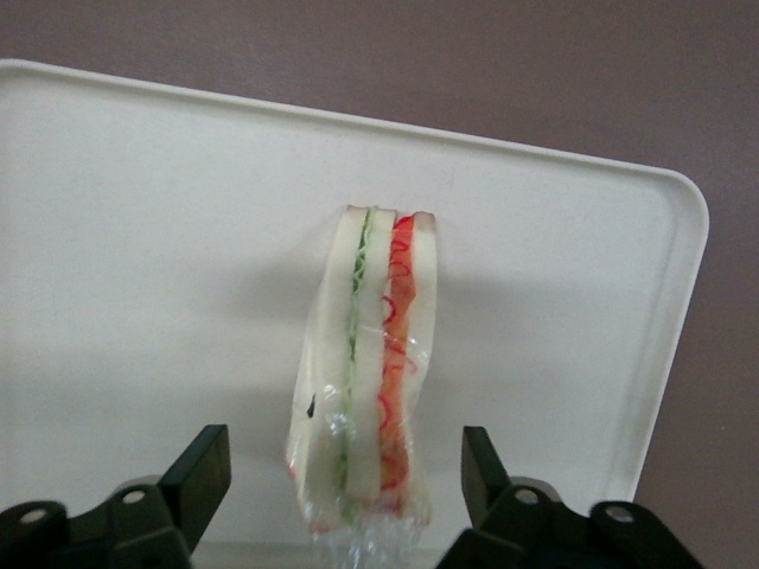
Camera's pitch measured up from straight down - 13°
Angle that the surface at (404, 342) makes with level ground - 34°
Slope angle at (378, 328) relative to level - 32°
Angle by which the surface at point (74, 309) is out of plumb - 90°
